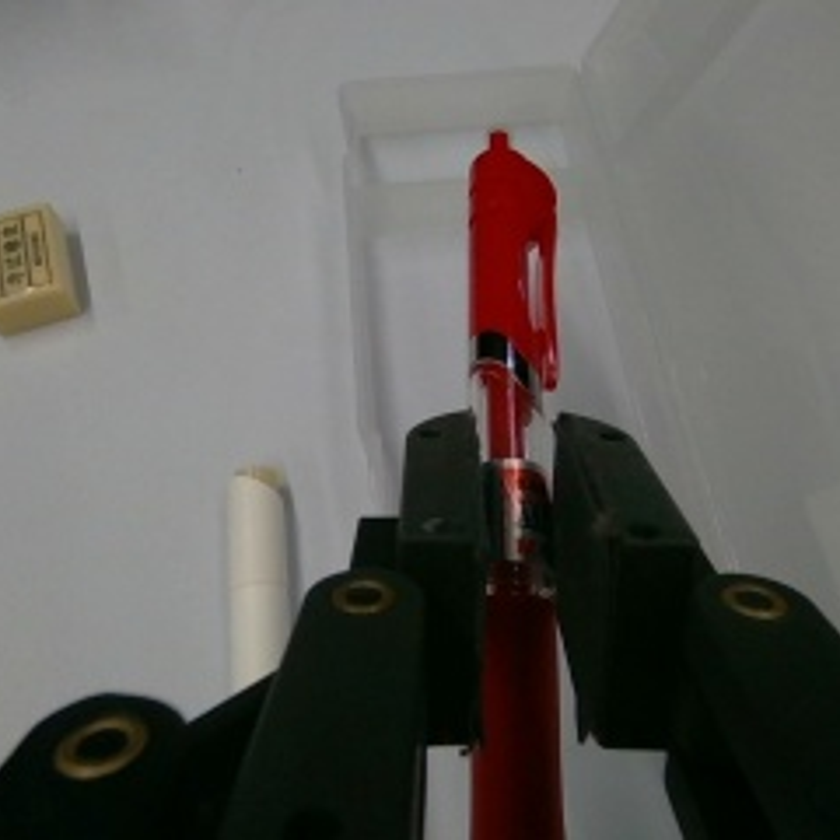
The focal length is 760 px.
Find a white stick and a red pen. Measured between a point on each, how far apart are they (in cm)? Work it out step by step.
White stick: pixel (253, 495), depth ≈ 17.3 cm
Red pen: pixel (512, 194), depth ≈ 12.1 cm
Difference in the image plane ≈ 7.5 cm
Depth difference = 17.3 − 12.1 = 5.2 cm
Total distance = √(difference in the image plane² + depth difference²) = √(7.5² + 5.2²) = 9.1 cm
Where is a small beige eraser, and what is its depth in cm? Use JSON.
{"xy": [22, 257], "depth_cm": 20.5}
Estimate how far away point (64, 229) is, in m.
0.226
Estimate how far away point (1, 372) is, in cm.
20.3
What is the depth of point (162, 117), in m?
0.248
